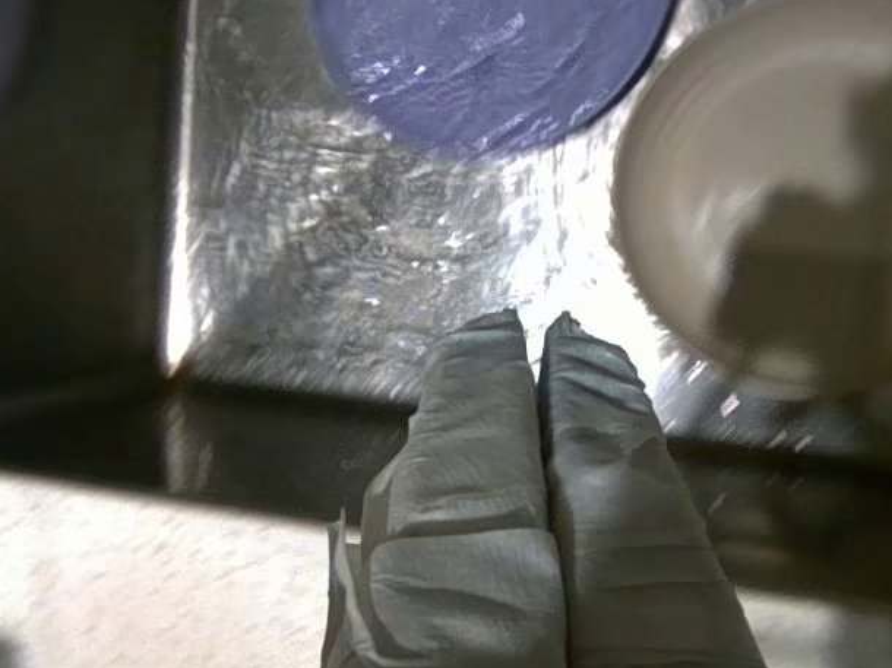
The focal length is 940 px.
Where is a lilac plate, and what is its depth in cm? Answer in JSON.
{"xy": [499, 10], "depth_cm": 50.4}
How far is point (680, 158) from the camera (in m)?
0.493
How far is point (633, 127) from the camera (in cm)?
49.0
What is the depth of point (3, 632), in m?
0.378
